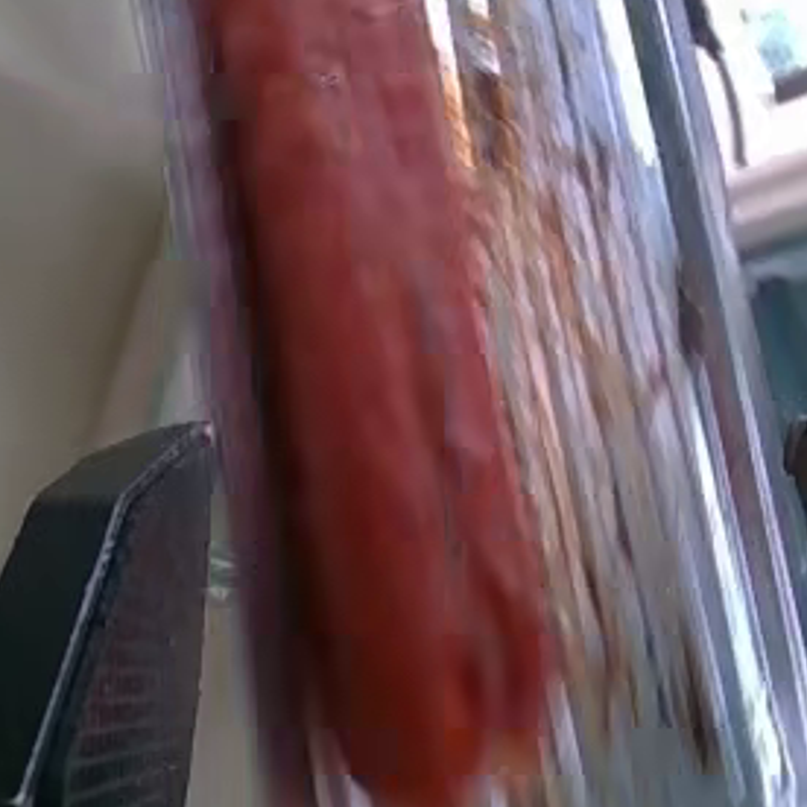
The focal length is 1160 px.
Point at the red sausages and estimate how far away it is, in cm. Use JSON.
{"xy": [369, 343], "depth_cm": 10.9}
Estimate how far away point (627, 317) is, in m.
0.198
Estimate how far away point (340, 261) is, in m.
0.112
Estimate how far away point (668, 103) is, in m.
0.223
